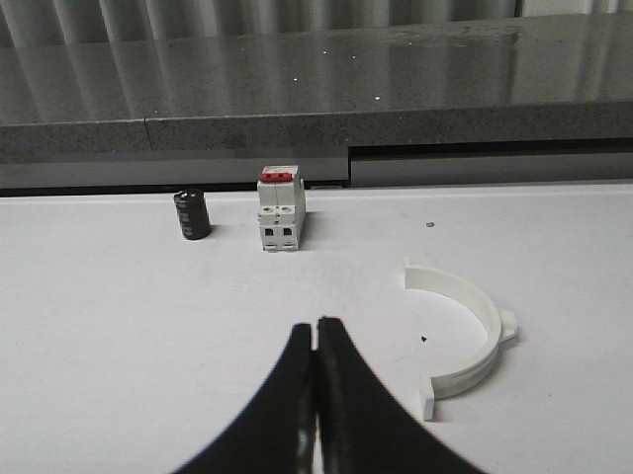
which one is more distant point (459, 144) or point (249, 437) point (459, 144)
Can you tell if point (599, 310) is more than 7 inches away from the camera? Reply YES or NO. YES
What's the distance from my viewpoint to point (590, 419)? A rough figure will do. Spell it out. eleven inches
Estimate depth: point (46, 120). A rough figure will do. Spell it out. twenty-three inches
